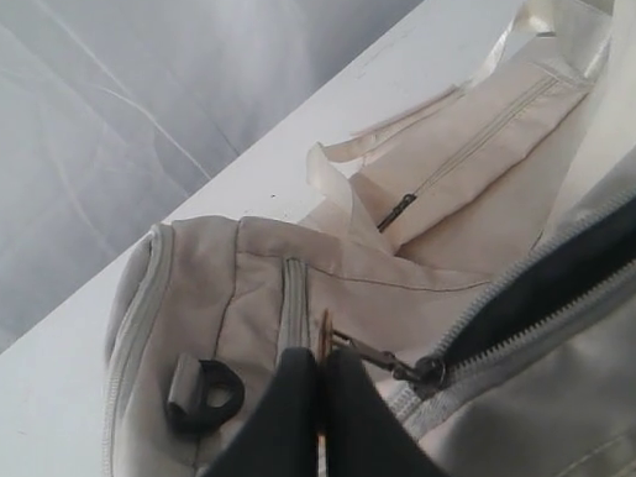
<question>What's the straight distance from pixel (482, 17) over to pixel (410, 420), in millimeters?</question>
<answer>550 mm</answer>
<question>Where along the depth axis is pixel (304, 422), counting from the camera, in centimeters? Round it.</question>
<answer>9 cm</answer>
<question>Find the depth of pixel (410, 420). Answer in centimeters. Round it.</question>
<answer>21 cm</answer>
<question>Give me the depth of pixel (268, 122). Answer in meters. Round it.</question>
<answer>0.80 m</answer>
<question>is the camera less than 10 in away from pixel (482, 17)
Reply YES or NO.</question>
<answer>NO</answer>
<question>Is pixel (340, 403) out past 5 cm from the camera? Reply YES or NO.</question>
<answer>YES</answer>
